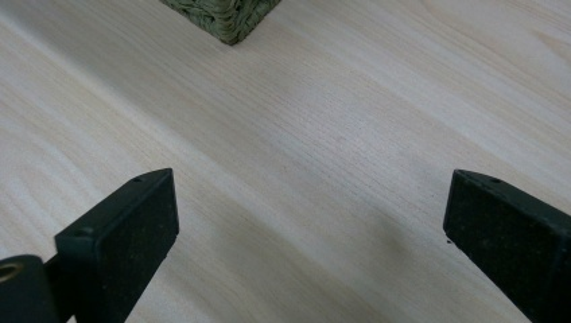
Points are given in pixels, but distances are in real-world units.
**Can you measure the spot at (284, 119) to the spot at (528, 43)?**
12.1 centimetres

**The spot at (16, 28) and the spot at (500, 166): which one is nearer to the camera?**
The spot at (500, 166)

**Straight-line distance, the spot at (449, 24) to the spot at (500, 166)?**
7.1 centimetres

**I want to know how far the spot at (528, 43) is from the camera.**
13.7 centimetres

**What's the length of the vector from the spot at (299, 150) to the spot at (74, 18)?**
12.9 centimetres

